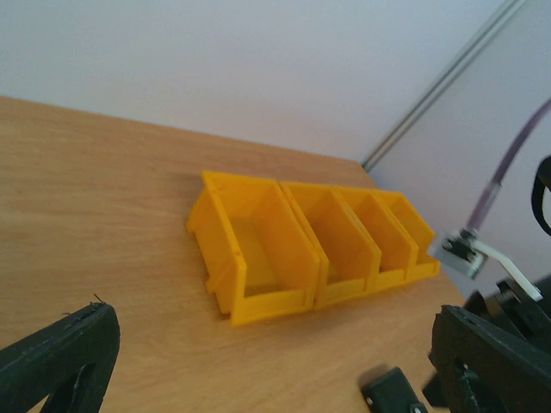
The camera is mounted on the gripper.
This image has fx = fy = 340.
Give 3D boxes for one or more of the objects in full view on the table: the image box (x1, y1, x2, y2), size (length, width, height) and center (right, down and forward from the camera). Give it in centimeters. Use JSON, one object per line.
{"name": "yellow plastic bin", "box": [187, 171, 320, 325], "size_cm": [17.5, 11.7, 7.8], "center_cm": [-3.1, 5.3, 42.3]}

